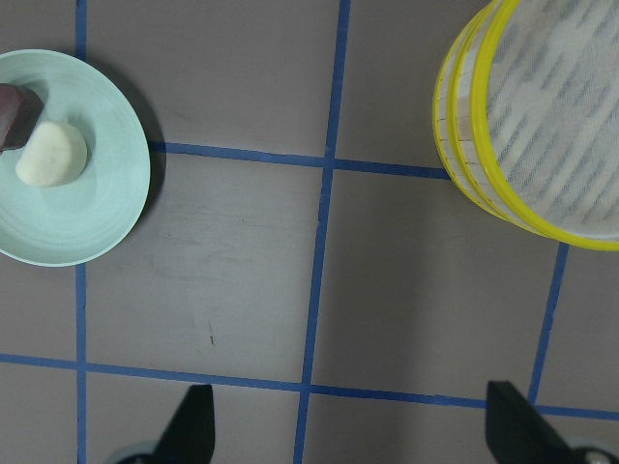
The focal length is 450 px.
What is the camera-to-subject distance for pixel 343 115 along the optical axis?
1.399 feet

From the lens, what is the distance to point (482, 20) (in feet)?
1.11

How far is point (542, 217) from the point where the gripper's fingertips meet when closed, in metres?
0.25

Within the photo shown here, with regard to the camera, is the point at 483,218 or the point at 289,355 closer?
the point at 483,218

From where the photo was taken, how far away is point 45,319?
18.52 inches

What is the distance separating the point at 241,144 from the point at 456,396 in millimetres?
344

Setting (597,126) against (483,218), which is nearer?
(597,126)

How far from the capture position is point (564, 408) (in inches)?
18.70

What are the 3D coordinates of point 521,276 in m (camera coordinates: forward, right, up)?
(0.450, 0.209, -0.046)

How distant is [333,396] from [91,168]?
34.0 centimetres

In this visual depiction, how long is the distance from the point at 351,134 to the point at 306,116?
0.05m

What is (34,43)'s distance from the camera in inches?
16.61

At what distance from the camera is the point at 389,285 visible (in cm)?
45.5

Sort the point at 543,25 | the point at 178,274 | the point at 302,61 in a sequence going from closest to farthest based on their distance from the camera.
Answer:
the point at 543,25
the point at 302,61
the point at 178,274

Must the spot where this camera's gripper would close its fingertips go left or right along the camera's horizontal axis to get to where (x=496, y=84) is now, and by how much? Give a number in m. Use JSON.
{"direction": "right", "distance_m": 0.125}

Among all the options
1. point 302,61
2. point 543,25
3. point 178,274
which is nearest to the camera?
point 543,25

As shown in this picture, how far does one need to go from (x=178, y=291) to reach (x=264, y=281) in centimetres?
9.0

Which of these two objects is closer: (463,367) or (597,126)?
(597,126)

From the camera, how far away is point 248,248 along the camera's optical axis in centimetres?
45.2

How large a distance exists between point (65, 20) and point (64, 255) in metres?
0.22

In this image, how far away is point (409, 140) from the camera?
429 millimetres

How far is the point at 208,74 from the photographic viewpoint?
16.64 inches

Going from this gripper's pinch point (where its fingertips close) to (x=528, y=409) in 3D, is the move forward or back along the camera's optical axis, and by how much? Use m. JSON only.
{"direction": "back", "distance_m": 0.035}

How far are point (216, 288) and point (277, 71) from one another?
22.4 centimetres

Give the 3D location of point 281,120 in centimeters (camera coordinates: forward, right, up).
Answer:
(42.9, -3.0, 10.6)

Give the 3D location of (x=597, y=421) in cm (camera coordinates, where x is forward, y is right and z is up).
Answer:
(47.7, 30.4, -20.5)

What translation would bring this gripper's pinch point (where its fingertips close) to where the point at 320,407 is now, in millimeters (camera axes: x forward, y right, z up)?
(321, -4, -132)
